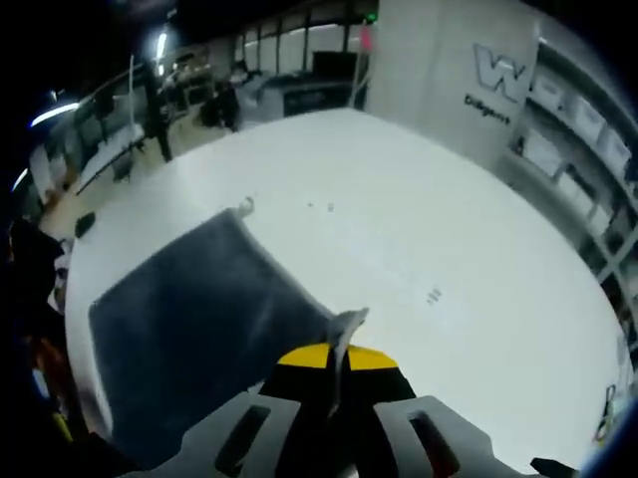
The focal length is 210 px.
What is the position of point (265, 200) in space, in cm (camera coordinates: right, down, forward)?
(-11.3, -8.0, 34.0)

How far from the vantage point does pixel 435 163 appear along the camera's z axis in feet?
1.617

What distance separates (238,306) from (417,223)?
29.0 centimetres

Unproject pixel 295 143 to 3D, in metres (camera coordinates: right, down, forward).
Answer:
(-0.096, -0.271, 0.497)

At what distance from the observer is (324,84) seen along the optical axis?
178.2 cm

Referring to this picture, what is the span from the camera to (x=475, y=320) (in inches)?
8.76

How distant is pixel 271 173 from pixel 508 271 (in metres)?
0.490

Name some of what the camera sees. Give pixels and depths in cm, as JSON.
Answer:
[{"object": "white desk", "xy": [398, 239], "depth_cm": 30.3}]

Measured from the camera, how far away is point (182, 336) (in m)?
0.177

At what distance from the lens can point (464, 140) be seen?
172.2cm

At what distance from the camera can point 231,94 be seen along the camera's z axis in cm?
196.2

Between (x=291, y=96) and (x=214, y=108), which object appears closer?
(x=291, y=96)

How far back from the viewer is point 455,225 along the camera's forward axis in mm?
336

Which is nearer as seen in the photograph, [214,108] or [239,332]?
[239,332]

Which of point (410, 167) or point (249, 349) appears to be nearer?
point (249, 349)

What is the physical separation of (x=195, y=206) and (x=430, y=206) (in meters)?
0.436

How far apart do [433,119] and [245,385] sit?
2.548 m

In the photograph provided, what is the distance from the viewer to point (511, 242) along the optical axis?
0.326 m
